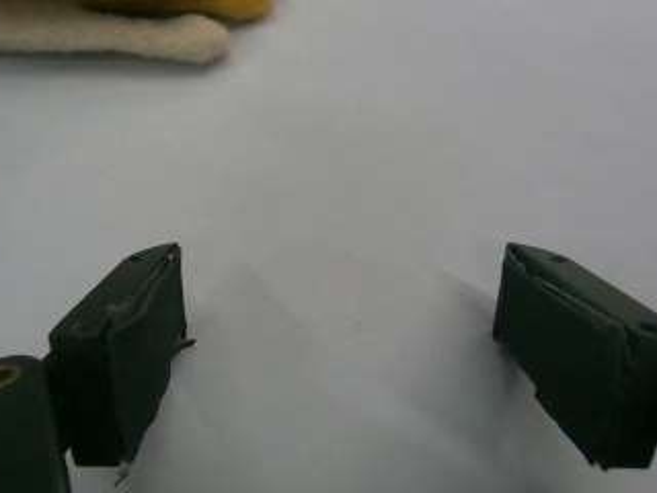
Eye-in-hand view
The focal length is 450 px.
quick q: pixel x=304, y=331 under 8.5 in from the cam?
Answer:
yep
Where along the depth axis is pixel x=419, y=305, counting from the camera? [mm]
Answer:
Its depth is about 112 mm.
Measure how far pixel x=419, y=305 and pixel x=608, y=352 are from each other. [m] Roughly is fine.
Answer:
Around 0.05 m, point to point.
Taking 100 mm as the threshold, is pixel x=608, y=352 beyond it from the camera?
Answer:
nope
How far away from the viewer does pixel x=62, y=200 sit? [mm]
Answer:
The camera is 117 mm from pixel x=62, y=200.
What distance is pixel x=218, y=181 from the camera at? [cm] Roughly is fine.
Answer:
Somewhere near 13 cm.
